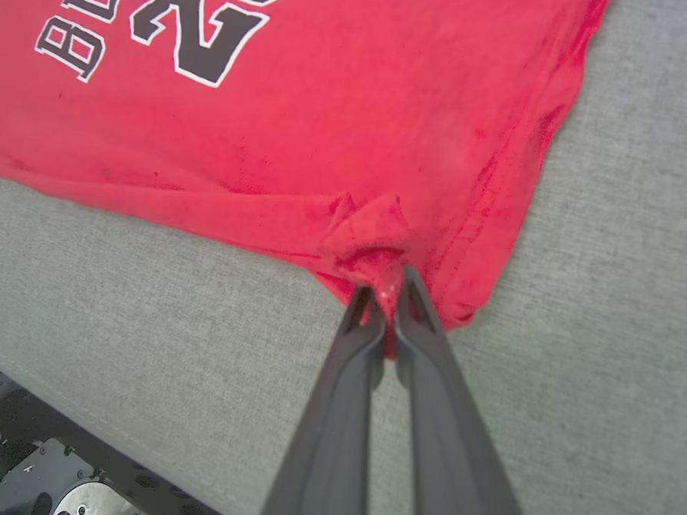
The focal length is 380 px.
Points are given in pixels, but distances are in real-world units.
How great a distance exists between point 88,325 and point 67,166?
0.08 meters

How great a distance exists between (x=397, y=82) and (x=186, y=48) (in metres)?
0.11

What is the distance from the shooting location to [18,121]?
21.8cm

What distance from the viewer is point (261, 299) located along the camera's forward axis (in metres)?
0.15

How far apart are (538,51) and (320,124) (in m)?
0.09

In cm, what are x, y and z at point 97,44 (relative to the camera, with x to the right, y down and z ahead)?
(-13.6, -11.8, 21.5)

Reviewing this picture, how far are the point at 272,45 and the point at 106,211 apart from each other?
109 millimetres

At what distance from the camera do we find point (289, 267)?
0.495 ft

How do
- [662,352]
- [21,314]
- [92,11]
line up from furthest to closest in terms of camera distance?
[92,11] > [21,314] > [662,352]

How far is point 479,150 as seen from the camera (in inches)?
5.26

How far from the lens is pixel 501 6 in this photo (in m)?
0.14

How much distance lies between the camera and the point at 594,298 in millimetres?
116

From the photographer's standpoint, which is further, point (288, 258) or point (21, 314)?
point (21, 314)

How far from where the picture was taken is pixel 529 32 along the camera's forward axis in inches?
5.45

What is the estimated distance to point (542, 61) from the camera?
0.14m

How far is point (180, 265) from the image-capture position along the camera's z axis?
6.58 inches

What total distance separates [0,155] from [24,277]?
74mm

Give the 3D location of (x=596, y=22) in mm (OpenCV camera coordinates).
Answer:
(100, -93, 134)

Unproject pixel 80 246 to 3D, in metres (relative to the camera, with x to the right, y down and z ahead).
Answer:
(-0.123, -0.005, 0.187)

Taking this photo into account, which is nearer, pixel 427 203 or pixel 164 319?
pixel 427 203

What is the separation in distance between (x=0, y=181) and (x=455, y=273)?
0.25 meters

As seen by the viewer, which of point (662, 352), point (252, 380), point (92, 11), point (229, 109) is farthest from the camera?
point (92, 11)

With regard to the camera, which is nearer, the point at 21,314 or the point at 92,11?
the point at 21,314
